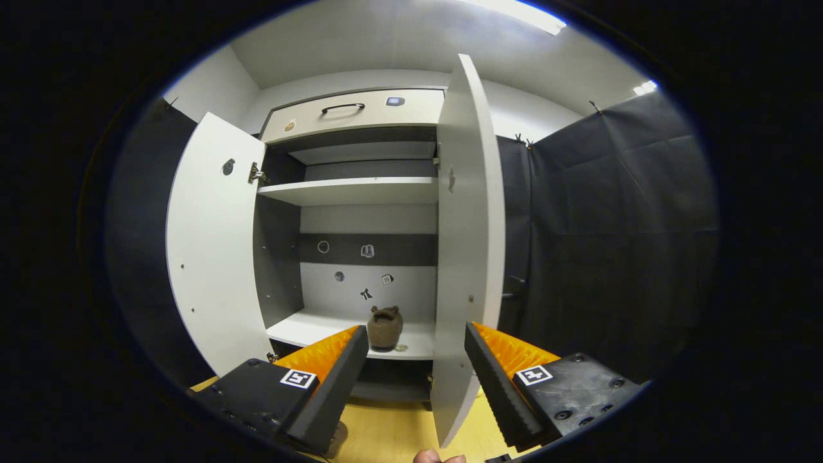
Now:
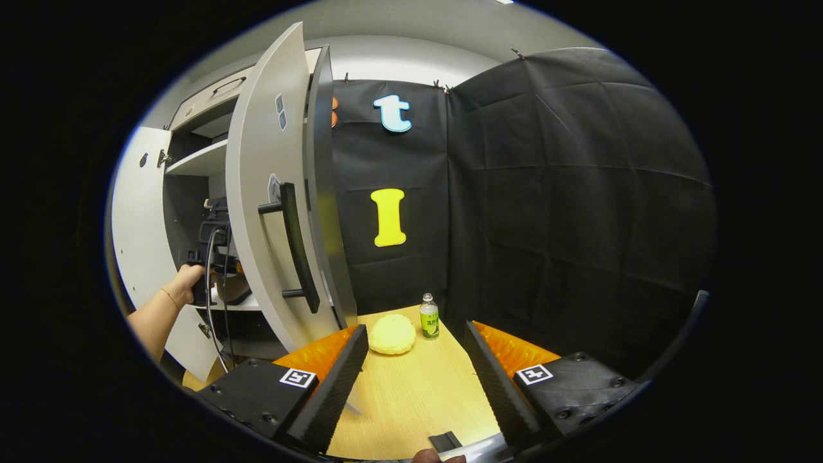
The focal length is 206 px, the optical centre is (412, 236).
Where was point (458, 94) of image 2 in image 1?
[541, 152]
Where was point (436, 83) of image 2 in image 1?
[518, 137]
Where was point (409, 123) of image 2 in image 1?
hidden
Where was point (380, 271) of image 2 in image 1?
hidden
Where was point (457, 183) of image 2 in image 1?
[539, 245]
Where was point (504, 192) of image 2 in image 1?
[584, 257]
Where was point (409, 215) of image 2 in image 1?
hidden
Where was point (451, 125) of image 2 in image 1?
[535, 186]
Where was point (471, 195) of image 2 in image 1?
[552, 258]
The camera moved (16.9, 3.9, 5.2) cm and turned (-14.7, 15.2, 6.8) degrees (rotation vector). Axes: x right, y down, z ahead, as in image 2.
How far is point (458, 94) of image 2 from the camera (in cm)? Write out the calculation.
In image 1: (541, 152)
Lens distortion: too large to triangulate
Depth ≈ 93.7 cm
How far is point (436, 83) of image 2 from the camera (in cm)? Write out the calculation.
In image 1: (518, 137)
Lens distortion: too large to triangulate
Depth ≈ 102.3 cm
